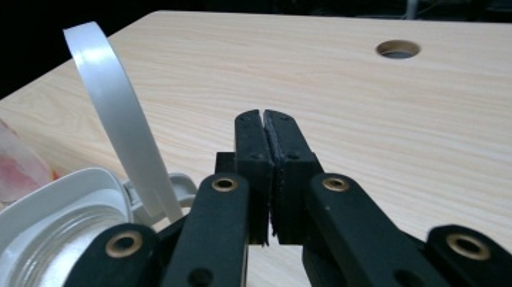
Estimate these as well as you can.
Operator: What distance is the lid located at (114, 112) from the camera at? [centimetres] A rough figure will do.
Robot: 9 cm.
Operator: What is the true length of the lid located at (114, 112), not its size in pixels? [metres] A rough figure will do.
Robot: 0.07 m.
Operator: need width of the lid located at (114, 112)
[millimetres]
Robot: 12 mm.
